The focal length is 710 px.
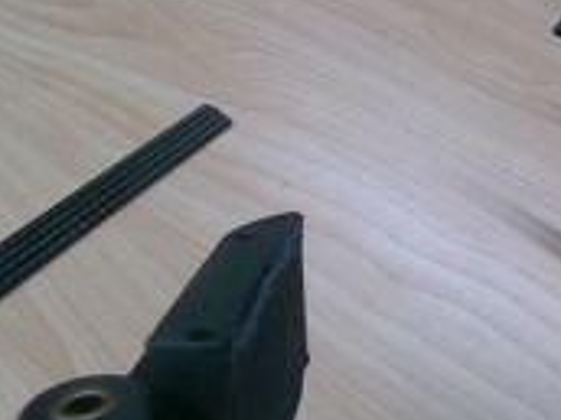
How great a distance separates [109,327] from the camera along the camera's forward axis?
286mm

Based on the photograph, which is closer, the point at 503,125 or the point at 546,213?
the point at 546,213

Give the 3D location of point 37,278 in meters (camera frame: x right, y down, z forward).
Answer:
(-0.094, 0.027, 0.307)

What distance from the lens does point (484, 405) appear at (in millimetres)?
234

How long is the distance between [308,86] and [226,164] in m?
0.058

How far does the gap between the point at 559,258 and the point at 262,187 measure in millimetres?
129

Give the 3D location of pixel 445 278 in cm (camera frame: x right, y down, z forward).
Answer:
(6.4, 2.7, 26.7)

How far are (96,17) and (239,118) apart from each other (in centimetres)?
12.1

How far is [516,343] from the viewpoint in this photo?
9.61 inches

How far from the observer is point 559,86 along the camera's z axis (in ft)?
1.037

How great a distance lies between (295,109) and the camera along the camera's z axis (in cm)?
34.0

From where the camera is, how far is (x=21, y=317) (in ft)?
0.977

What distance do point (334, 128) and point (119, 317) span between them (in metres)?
0.122

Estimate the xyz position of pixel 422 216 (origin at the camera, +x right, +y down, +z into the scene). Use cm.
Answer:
(5.9, 0.3, 28.7)

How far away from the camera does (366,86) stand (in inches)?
13.39

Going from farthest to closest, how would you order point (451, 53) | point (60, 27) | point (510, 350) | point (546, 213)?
point (60, 27) > point (451, 53) > point (546, 213) > point (510, 350)

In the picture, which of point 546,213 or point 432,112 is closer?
point 546,213

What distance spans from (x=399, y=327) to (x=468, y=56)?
0.499 ft

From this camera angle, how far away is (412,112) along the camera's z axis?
323 millimetres

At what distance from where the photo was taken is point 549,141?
11.72 inches

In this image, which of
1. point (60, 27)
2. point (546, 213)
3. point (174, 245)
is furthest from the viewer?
point (60, 27)

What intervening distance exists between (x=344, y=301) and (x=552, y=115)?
131 millimetres

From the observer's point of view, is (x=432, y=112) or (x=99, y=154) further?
(x=99, y=154)
